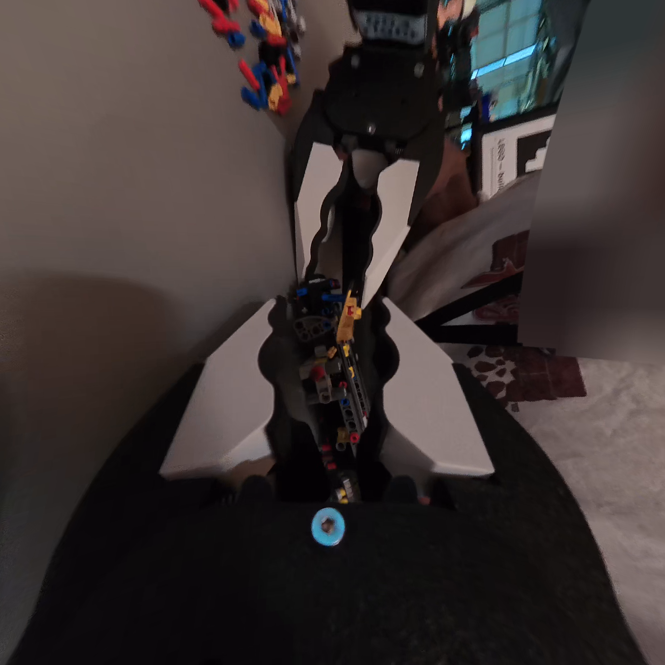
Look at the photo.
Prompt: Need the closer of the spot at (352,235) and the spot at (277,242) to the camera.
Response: The spot at (277,242)

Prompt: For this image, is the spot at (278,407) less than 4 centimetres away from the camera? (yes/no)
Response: No

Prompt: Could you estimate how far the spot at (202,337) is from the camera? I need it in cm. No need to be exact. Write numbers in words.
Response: Fourteen centimetres

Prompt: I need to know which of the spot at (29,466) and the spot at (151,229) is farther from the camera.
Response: The spot at (151,229)

